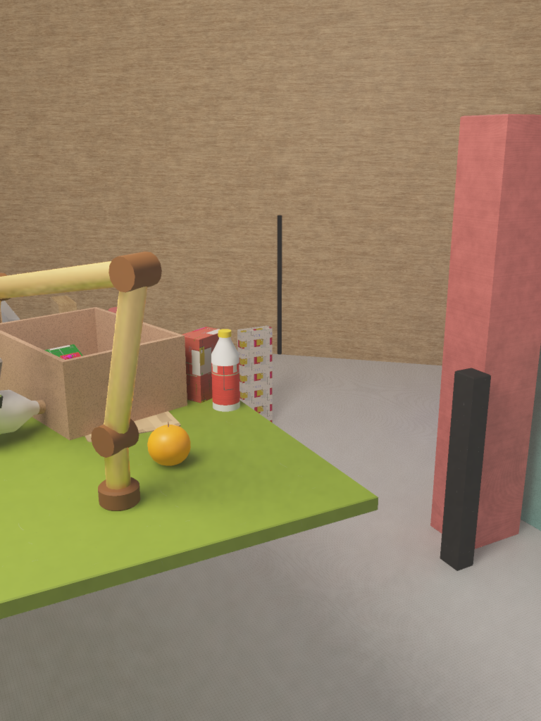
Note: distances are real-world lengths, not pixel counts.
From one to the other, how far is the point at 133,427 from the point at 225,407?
0.461 metres

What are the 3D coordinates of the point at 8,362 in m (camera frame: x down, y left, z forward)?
(0.004, 0.606, 1.635)

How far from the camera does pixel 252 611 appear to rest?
228.2 cm

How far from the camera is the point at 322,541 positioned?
8.807 feet

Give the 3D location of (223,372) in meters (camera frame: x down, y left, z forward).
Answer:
(0.028, 0.106, 1.603)

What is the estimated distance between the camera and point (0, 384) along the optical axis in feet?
5.580

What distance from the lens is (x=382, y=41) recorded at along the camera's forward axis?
4303mm

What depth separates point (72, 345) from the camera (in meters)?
1.794

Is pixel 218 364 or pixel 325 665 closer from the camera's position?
pixel 218 364

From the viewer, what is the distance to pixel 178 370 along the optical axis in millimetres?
1621

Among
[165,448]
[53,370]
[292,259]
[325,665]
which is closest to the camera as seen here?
[165,448]

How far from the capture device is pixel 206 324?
512.1cm

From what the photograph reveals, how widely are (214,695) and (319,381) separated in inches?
106.35

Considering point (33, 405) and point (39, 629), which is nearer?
point (33, 405)

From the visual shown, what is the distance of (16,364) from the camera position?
1.599 m

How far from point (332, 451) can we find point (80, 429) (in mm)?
2121

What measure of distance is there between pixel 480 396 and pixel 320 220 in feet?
8.646
